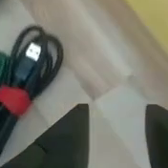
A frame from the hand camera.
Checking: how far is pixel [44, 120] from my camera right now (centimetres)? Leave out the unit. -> 28.2
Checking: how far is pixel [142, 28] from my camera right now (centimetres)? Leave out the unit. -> 28.4
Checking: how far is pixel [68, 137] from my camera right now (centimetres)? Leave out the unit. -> 7.8
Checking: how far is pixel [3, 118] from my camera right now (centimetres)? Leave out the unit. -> 26.4
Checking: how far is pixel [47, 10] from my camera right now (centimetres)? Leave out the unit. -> 28.9
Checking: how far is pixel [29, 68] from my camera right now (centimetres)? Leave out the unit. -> 26.6
